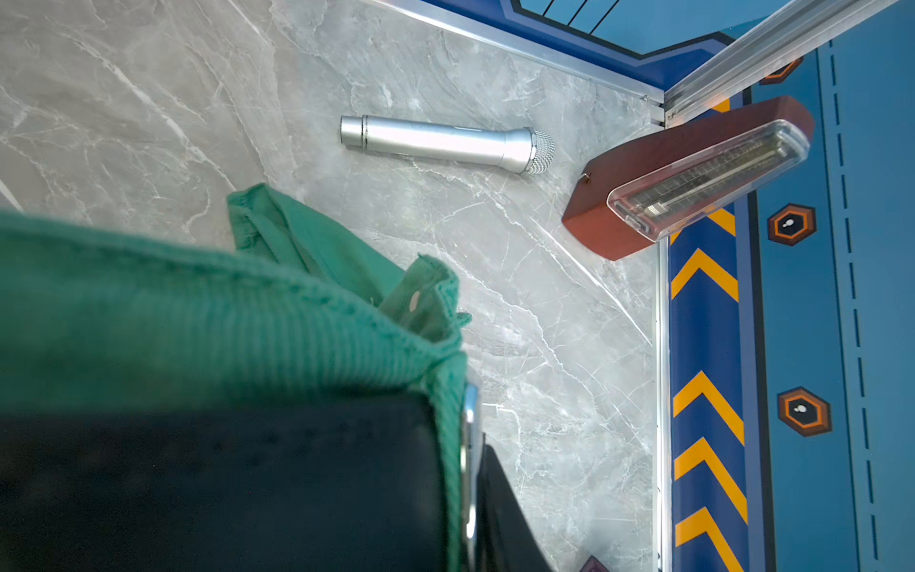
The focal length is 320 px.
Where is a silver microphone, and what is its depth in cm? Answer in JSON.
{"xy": [522, 149], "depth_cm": 35.6}
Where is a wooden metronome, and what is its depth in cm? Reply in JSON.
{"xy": [672, 175], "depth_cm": 30.3}
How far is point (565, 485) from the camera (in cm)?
37.7
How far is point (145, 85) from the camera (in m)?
0.29
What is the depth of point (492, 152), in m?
0.36
